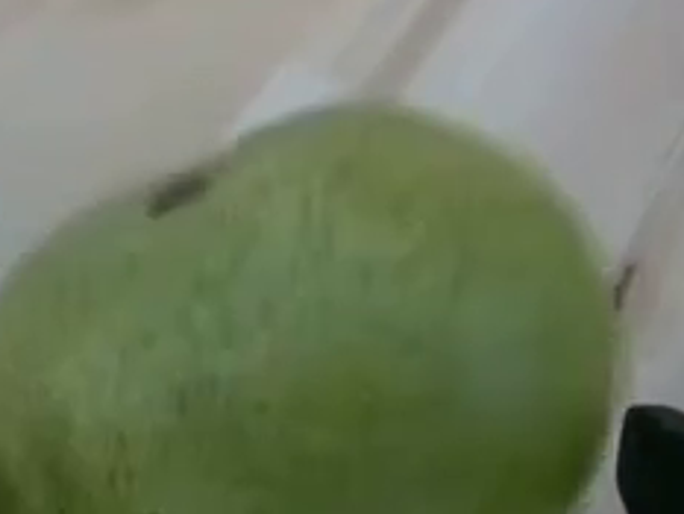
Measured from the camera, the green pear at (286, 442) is 9.6 cm away.
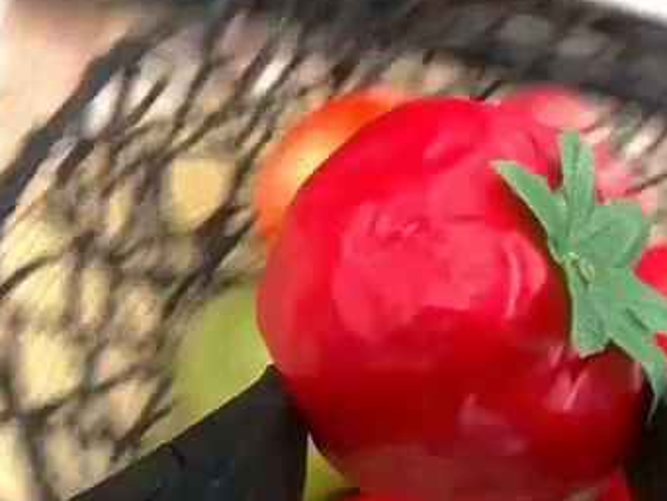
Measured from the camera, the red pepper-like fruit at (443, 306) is 7.8 cm away.
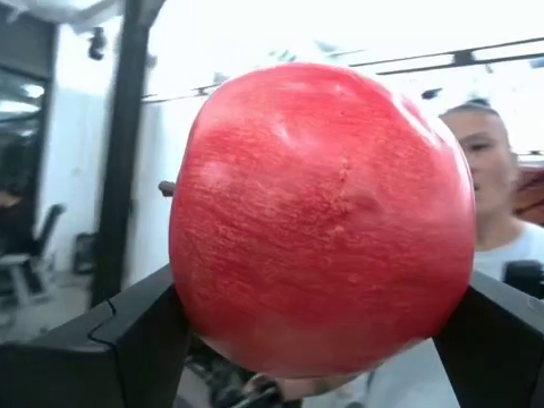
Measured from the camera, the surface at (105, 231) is 48.6 cm away.
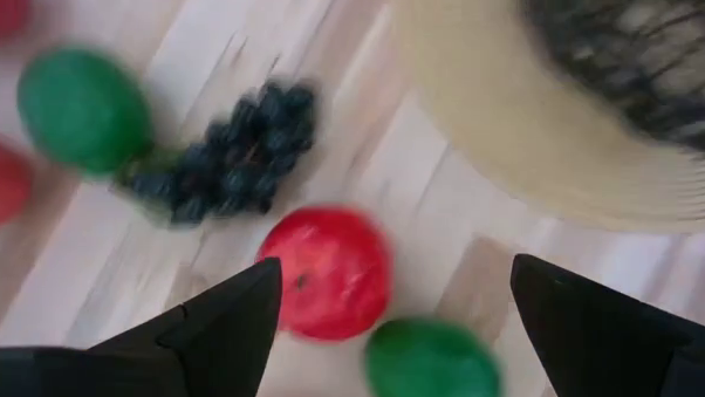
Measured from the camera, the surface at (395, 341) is 21.7 cm away.
